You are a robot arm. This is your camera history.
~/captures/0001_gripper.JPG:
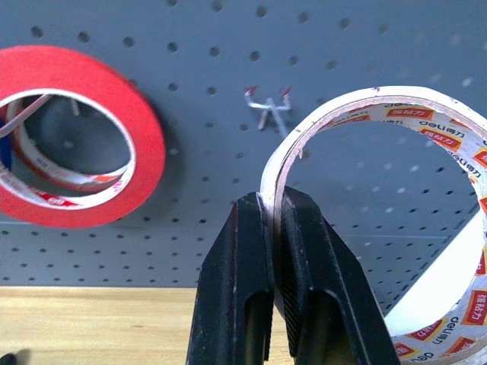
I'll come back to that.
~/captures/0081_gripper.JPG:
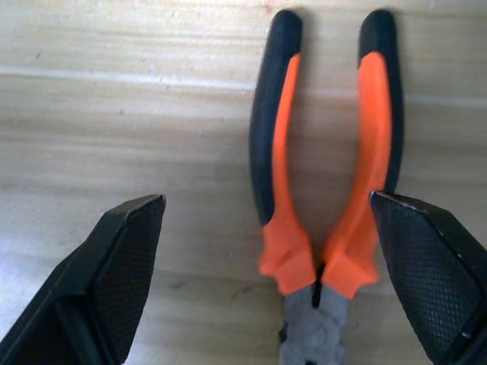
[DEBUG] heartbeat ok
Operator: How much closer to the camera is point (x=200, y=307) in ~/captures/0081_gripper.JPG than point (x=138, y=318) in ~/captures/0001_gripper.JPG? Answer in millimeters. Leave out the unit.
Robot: 183
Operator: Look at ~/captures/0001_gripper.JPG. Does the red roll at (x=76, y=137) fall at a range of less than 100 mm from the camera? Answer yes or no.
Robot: No.
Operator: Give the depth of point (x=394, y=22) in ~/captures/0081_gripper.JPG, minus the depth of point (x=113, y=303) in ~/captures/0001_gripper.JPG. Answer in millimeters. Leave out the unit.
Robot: -200
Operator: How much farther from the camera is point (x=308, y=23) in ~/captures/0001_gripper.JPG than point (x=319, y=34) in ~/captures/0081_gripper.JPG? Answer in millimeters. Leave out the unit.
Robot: 65
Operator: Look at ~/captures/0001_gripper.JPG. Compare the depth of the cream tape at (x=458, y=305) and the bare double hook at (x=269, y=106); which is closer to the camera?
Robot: cream tape
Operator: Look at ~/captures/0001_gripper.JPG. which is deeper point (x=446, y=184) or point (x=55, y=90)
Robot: point (x=446, y=184)
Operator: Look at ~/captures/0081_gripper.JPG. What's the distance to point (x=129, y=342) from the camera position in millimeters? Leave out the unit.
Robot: 70
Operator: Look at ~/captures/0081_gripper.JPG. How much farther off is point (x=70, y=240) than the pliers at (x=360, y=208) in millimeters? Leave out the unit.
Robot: 21
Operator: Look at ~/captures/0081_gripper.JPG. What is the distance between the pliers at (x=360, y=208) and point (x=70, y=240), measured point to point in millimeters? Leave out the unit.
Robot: 116
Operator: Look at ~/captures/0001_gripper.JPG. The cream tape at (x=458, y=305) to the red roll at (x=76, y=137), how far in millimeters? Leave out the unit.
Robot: 232
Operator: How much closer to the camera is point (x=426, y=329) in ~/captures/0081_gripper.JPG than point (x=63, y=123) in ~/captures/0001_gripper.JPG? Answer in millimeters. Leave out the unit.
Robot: 136
